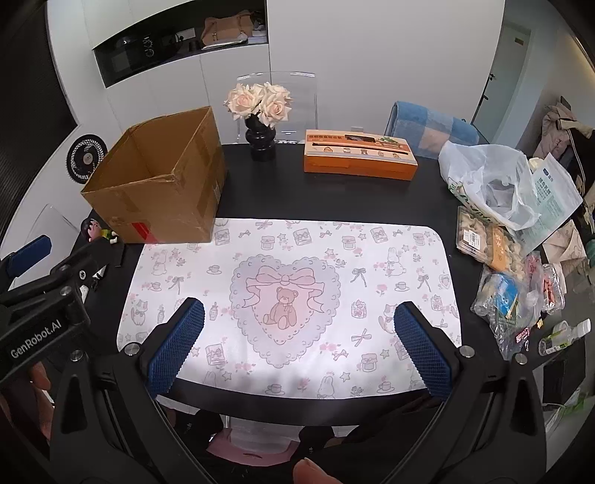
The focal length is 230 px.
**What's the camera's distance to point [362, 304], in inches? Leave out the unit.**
17.4

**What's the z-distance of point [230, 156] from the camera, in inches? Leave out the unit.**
27.9

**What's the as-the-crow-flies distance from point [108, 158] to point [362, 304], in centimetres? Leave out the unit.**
72.4

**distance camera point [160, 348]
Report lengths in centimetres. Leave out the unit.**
7.2

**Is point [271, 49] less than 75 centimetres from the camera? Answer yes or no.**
No

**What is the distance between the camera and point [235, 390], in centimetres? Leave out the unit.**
34.7

